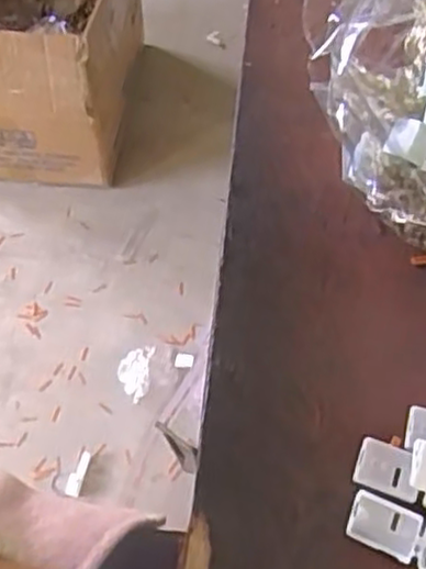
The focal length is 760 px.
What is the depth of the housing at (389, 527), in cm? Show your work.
Endpoints: (349, 512), (419, 543)
True size ~ 3.0 cm
Apparent size = sqrt((419 - 349)**2 + (543 - 512)**2) = 77 px
Depth = focal length * true size / apparent size = 760 * 3.0 / 77 = 29.6 cm
